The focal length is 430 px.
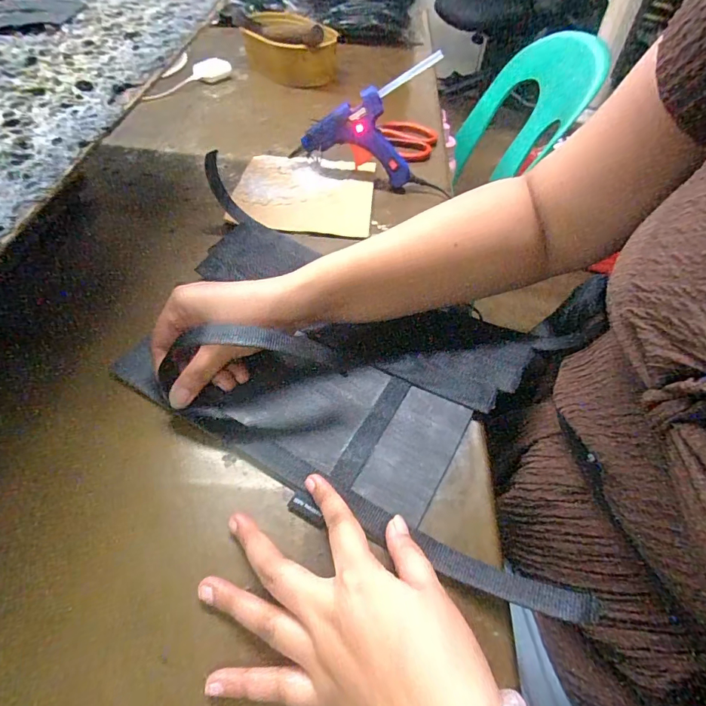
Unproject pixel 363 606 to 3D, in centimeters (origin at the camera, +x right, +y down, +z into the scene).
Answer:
(0.5, 11.7, 19.7)

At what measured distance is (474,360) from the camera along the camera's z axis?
0.347 metres

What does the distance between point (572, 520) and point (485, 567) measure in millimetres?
88

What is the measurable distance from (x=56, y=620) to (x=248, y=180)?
44.5 centimetres

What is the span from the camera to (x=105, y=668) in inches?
8.90

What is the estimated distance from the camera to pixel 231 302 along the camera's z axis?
29.9 centimetres

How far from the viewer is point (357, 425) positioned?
31.1 centimetres

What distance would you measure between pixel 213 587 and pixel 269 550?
3.7 cm

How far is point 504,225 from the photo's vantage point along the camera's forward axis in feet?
1.051

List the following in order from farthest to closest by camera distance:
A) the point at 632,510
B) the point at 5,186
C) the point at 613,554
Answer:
the point at 613,554 → the point at 632,510 → the point at 5,186

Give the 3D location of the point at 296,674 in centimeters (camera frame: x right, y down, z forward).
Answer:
(-2.7, 15.6, 20.7)

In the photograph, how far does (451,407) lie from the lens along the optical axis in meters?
0.322

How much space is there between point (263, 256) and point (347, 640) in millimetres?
333

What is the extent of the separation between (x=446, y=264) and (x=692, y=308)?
16.6cm

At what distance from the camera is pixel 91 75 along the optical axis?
0.294 m

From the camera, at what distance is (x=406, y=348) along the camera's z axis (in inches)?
14.09

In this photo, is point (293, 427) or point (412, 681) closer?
point (412, 681)

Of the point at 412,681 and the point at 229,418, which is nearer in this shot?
the point at 412,681

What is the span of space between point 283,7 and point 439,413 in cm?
93.8

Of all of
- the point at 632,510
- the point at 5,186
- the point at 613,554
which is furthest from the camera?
the point at 613,554

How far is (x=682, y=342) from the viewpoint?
7.46 inches

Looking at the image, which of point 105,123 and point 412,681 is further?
point 105,123

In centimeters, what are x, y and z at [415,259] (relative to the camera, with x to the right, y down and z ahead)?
(4.7, -7.0, 32.0)
